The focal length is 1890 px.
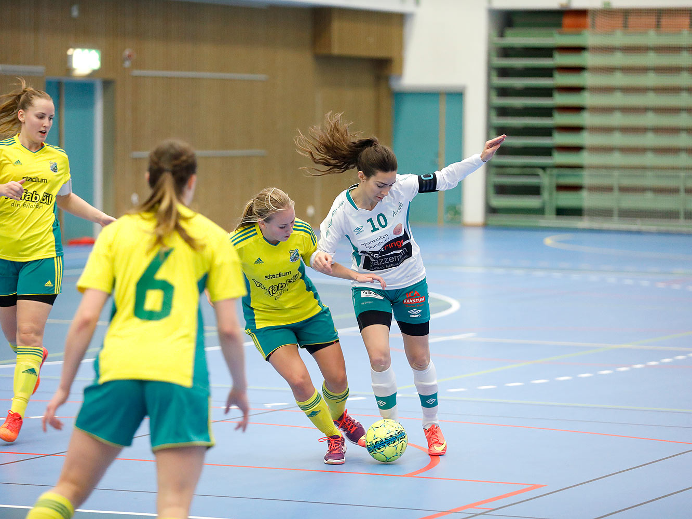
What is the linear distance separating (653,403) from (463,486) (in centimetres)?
387

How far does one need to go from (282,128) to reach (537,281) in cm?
1493

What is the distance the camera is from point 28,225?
11383 millimetres

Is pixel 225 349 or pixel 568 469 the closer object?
pixel 225 349

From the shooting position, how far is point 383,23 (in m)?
41.8

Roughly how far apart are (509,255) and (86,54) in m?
8.15

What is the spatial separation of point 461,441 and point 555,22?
3289cm

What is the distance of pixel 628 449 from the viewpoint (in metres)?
10.6

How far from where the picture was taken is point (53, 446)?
35.1 feet

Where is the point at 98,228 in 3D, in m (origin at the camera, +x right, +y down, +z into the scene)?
(-4.64, -0.58, 35.36)

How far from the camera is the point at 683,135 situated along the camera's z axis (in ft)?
135

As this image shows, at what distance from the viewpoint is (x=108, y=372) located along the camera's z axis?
5983 mm

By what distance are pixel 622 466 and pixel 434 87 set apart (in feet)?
112

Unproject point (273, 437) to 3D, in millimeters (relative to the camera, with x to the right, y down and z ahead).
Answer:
(-427, 1056, 11168)

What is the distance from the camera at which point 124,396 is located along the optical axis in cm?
597

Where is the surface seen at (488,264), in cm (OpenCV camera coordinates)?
(222, 9, 2947)

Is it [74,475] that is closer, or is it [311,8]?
[74,475]

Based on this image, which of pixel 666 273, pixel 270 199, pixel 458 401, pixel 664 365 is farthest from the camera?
pixel 666 273

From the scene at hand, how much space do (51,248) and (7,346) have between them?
578 cm

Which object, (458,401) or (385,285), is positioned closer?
(385,285)

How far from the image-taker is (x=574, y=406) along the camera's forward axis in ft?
41.6

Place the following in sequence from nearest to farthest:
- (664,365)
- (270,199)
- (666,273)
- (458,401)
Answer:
(270,199), (458,401), (664,365), (666,273)

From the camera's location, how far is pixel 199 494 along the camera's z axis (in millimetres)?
9007
